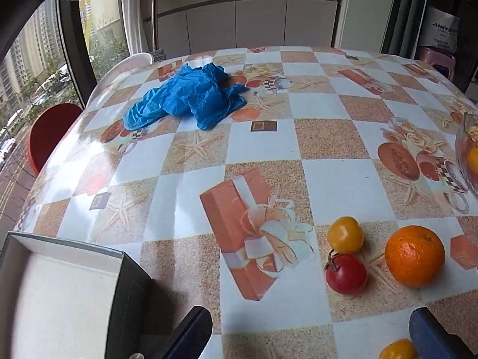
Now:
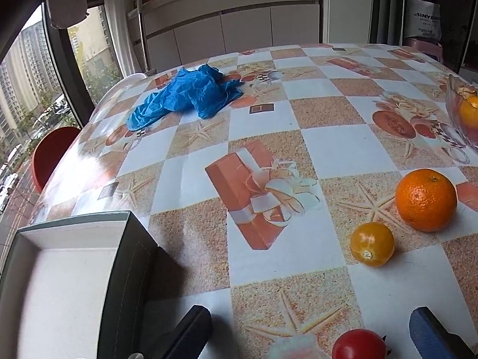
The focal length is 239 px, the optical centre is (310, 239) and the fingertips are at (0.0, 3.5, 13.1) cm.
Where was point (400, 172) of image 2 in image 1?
[397, 222]
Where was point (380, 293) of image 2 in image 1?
[359, 352]
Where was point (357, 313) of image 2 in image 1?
out of view
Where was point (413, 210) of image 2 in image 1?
[403, 269]
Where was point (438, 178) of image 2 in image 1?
[431, 237]
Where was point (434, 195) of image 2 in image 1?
[425, 255]
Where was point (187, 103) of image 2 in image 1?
[187, 109]
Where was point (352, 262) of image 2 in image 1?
[337, 320]
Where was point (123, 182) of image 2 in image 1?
[116, 194]
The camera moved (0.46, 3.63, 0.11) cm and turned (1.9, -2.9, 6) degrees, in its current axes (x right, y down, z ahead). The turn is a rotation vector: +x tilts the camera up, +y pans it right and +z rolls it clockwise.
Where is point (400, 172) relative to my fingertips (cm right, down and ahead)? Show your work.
Same point in image 1: (397, 222)
Lens distortion: too large to triangulate
Depth by eye ~ 16.7 cm
Right of the camera ~ 6.8 cm
Down from the camera ~ -5.1 cm
Offset = (right, down, depth) - fingertips = (6.8, -5.1, 16.7) - (0.0, 3.5, 13.1) = (6.8, -8.6, 3.6) cm
Between the fingers? no
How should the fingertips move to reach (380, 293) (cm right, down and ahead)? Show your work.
Same point in image 1: (359, 352)
Lens distortion: too large to triangulate
Depth by eye ~ 11.8 cm
Right of the camera ~ 3.6 cm
Down from the camera ~ 2.8 cm
Offset = (right, down, depth) - fingertips = (3.6, 2.8, 11.8) - (0.0, 3.5, 13.1) = (3.6, -0.7, -1.3) cm
Between the fingers? maybe
